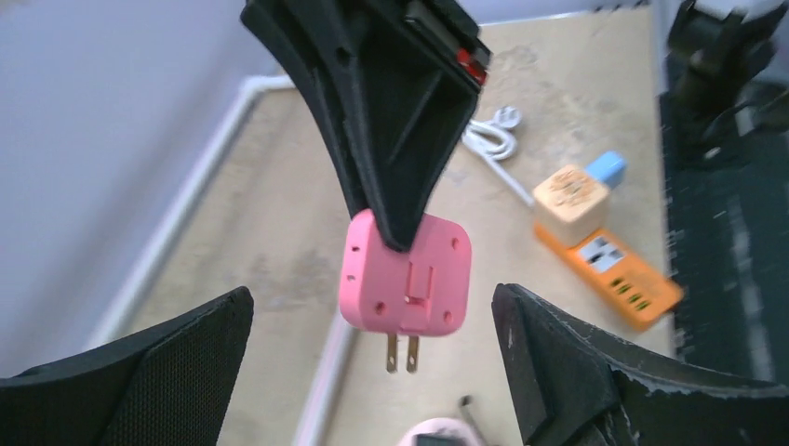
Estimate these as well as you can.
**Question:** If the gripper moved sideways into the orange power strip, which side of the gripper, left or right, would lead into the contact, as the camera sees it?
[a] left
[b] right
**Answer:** b

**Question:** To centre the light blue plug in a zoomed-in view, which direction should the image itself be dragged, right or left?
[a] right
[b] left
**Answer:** b

